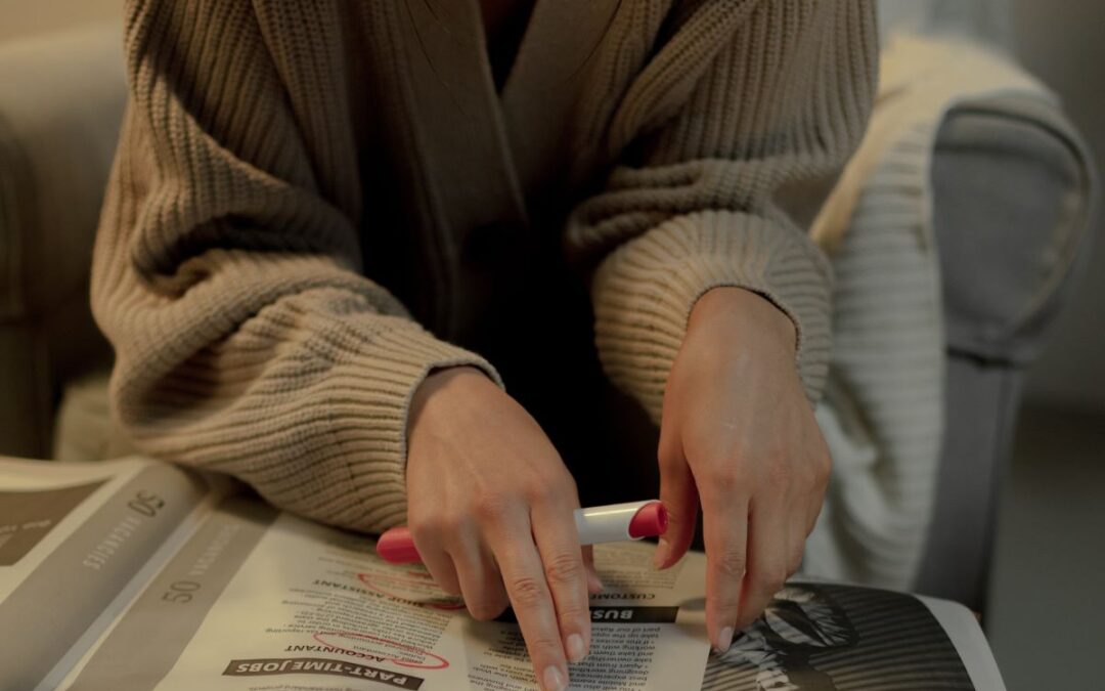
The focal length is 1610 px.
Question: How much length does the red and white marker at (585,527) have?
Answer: about 13.9cm

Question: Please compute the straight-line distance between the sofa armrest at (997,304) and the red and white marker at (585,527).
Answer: about 50.8cm

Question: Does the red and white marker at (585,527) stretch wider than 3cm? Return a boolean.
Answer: false

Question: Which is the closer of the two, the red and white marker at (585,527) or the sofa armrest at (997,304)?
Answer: the red and white marker

